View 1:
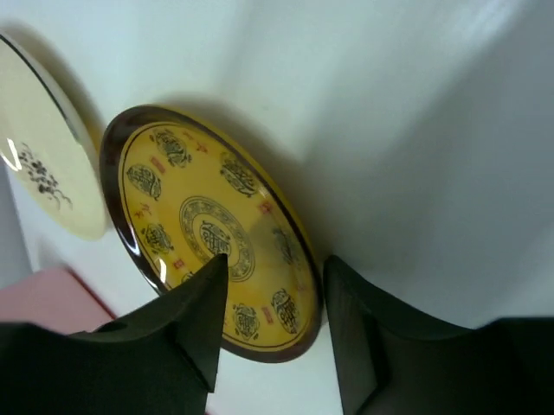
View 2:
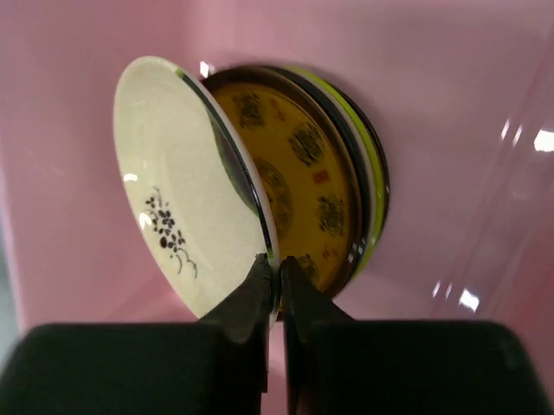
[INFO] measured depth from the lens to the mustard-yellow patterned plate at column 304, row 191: 18 centimeters.
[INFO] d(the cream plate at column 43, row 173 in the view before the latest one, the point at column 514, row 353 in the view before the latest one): 32 centimeters.
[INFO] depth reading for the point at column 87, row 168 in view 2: 24 centimeters.
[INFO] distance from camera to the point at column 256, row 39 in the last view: 24 centimeters.
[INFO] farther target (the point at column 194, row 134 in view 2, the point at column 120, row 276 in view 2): The point at column 120, row 276 in view 2.
